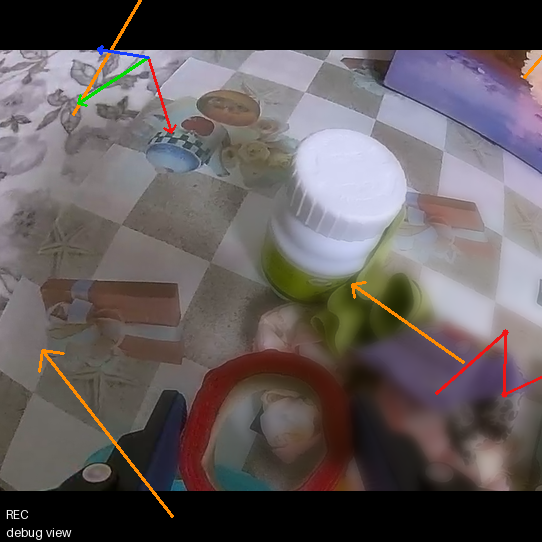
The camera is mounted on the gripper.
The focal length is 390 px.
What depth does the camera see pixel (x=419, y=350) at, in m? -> 0.163 meters
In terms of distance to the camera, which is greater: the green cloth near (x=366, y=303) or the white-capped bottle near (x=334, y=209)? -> the green cloth
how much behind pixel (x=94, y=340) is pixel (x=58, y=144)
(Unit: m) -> 0.058 meters
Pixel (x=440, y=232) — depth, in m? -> 0.270 meters
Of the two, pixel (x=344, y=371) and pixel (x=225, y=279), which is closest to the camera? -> pixel (x=344, y=371)
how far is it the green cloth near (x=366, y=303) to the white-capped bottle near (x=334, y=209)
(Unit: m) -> 0.066 meters
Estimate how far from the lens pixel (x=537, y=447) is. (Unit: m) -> 0.210 meters
